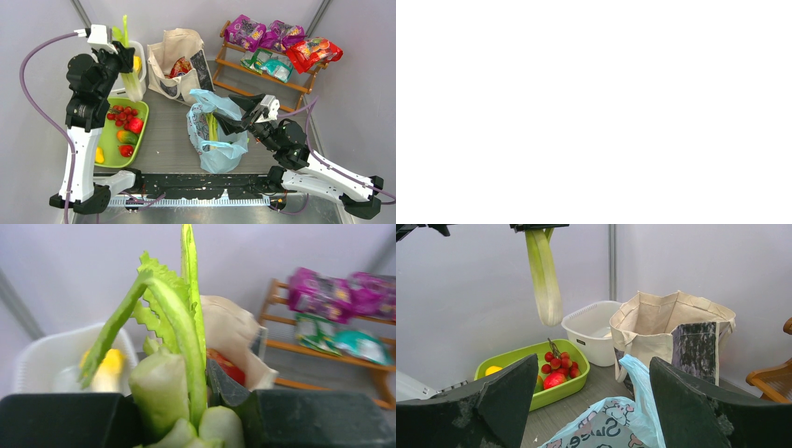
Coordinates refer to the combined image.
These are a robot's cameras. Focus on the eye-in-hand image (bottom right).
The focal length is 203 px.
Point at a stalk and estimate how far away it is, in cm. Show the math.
Pixel: (544, 280)
Edge pixels: (532, 279), (555, 275)
Apparent size = √((555 − 532)² + (279 − 275)²) = 23 px
Real size ≈ 4.6 cm
Depth = focal length × real size ÷ apparent size = 203 × 4.6 ÷ 23 = 40.6 cm
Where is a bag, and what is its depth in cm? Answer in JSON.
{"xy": [615, 420], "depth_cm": 39.1}
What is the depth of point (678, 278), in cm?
72.9
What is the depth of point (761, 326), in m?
0.574
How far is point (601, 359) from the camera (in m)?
0.763
